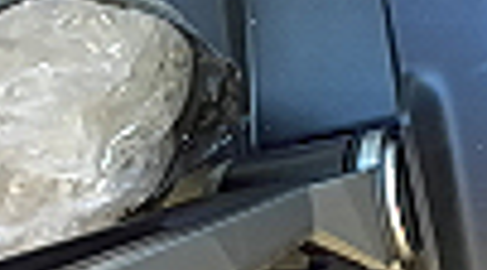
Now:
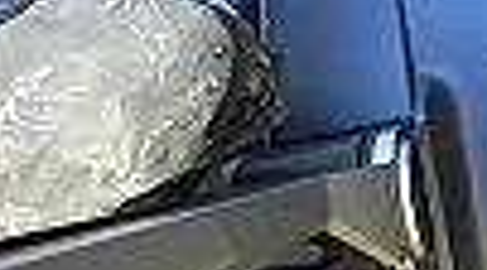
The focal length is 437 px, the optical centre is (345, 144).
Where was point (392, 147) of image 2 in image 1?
[378, 151]
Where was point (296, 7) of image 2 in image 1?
[282, 12]
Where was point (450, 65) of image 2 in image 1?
[433, 68]
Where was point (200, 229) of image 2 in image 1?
[172, 268]
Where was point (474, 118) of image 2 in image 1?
[458, 121]
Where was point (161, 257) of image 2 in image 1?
out of view
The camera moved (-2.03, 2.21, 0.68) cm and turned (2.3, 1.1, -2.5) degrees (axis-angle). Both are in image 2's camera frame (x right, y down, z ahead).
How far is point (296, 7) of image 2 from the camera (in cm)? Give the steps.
Match in image 1: (282, 12)
Lens distortion: small
Corrected for the turn = (282, 12) rotated by (-2.3, -1.1, 2.5) degrees = (280, 28)
Shift in y = 28 − 7 = 21 px
Pixels from centre = 28 − 144 = -116 px
Depth = (focal length × move down − pixels from centre × move ahead) / shift = (437 × 2.21 − (-116) × 0.68) / 21 = (965.77 − (-78.88)) / 21 = 1044.65 / 21 = 49.7 cm
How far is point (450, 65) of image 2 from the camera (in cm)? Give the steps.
Match in image 1: (433, 68)
Lens distortion: small
Corrected for the turn = (433, 68) rotated by (-2.3, -1.1, 2.5) degrees = (427, 90)
Shift in y = 90 − 65 = 25 px
Pixels from centre = 90 − 144 = -54 px
Depth = (focal length × move down − pixels from centre × move ahead) / shift = (437 × 2.21 − (-54) × 0.68) / 25 = (965.77 − (-36.72)) / 25 = 1002.49 / 25 = 40.1 cm
